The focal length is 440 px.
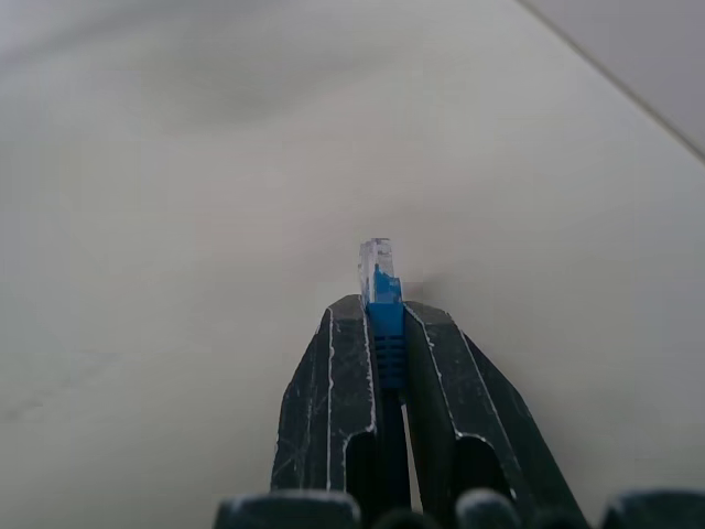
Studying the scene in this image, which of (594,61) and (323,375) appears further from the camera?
(594,61)

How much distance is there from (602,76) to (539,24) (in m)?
0.035

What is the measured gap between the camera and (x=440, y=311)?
85mm

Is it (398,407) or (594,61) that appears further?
(594,61)

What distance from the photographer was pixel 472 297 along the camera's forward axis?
0.115 meters

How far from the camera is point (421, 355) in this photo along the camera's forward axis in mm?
74

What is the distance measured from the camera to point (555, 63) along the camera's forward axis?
162 mm

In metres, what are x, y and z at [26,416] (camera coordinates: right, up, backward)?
(-0.081, -0.038, -0.108)

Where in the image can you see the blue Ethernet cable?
(380, 289)

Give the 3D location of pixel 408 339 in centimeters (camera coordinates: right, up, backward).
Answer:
(1.1, -1.4, -8.3)

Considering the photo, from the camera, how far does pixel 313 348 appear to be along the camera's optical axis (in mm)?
73

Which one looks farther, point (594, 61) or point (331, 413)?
point (594, 61)

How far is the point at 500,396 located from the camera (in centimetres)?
6.4

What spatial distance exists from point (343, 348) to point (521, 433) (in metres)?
0.029

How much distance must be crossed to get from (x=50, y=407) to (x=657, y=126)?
0.202 metres

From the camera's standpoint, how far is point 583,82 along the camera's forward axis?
15.8 cm

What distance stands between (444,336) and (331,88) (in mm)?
116

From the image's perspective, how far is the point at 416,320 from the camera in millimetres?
80
